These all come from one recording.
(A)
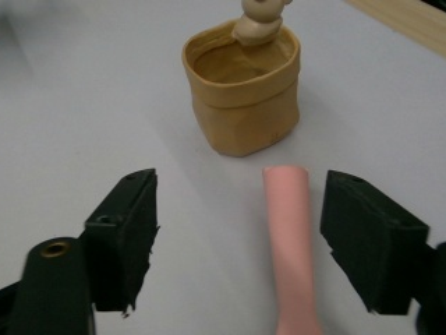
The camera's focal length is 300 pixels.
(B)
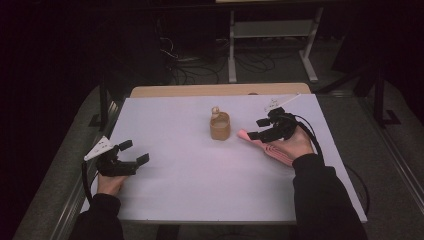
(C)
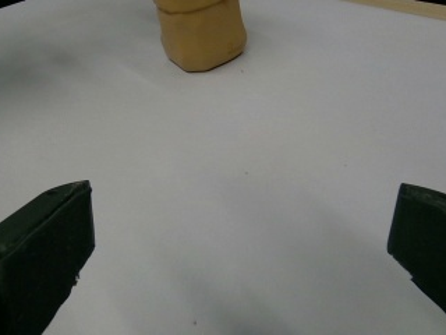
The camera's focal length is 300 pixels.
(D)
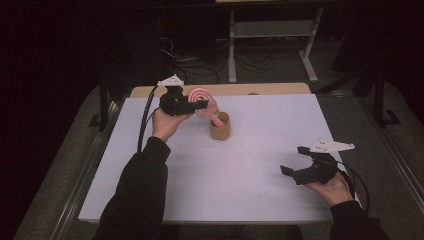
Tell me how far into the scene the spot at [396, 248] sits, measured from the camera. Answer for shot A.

Roughly 69 mm from the viewpoint.

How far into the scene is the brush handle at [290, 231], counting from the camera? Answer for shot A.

It's roughly 180 mm from the lens.

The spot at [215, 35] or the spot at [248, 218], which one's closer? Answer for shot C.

The spot at [248, 218], by the look of it.

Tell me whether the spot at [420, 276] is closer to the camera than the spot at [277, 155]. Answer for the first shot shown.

yes

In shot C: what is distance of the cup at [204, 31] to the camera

The cup at [204, 31] sits about 267 mm away.

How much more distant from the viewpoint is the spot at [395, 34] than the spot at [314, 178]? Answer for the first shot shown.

That's about 75 mm.

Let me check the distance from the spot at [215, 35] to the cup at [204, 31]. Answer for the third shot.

Close to 12 mm.

